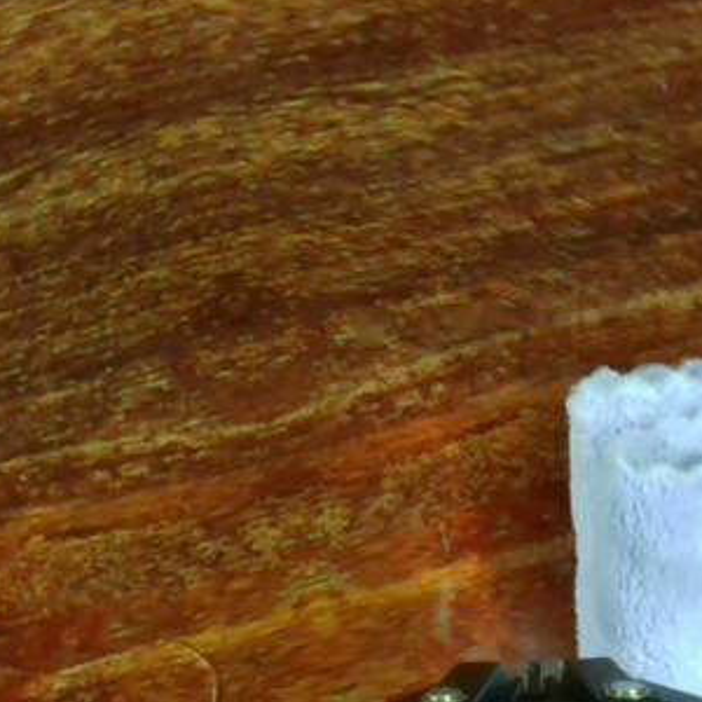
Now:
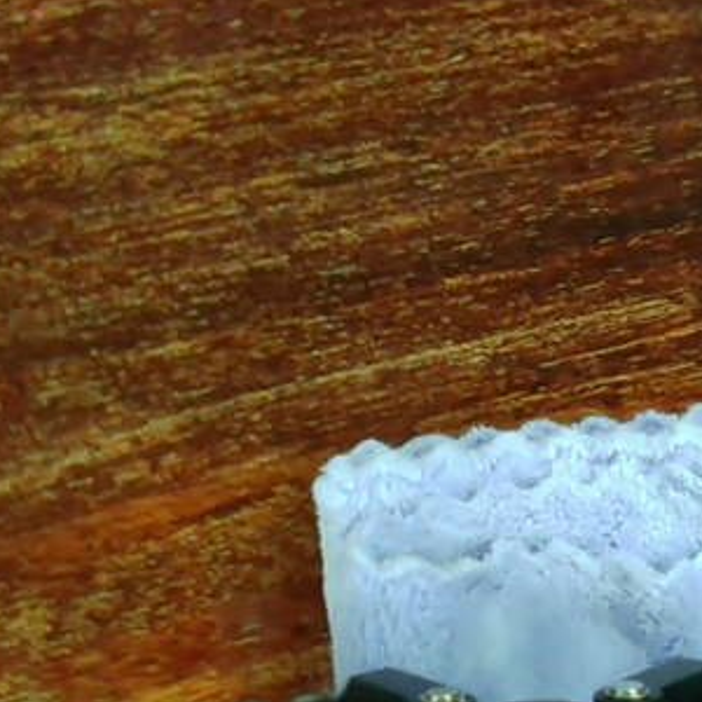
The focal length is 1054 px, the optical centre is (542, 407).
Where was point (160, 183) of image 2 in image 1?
[430, 163]
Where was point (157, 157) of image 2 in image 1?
[429, 142]
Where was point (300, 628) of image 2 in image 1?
[543, 523]
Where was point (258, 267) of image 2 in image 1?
[509, 232]
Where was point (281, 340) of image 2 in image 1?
[528, 292]
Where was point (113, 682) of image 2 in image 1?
[397, 564]
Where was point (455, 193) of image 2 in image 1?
[670, 166]
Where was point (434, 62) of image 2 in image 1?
[654, 55]
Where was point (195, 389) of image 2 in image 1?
[458, 332]
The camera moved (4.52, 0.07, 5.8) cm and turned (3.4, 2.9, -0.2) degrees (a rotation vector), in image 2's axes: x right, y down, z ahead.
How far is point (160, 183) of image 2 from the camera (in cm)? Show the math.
In image 1: (430, 163)
Lens distortion: small
Without the rotation = (430, 163) rotated by (-3.4, -2.9, 0.2) degrees = (378, 226)
Disparity in x = 378 - 160 = 218 px
Pixels from centre = 378 - 542 = -164 px
Depth = (focal length × move right - pixels from centre × move ahead) / disparity = (1054 × 4.52 - (-164) × 5.8) / 218 = (4764.08 - (-951.2)) / 218 = 5715.28 / 218 = 26.2 cm
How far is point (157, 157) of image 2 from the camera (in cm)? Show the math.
In image 1: (429, 142)
Lens distortion: small
Without the rotation = (429, 142) rotated by (-3.4, -2.9, 0.2) degrees = (377, 206)
Disparity in x = 377 - 157 = 220 px
Pixels from centre = 377 - 542 = -165 px
Depth = (focal length × move right - pixels from centre × move ahead) / disparity = (1054 × 4.52 - (-165) × 5.8) / 220 = (4764.08 - (-957)) / 220 = 5721.08 / 220 = 26.0 cm
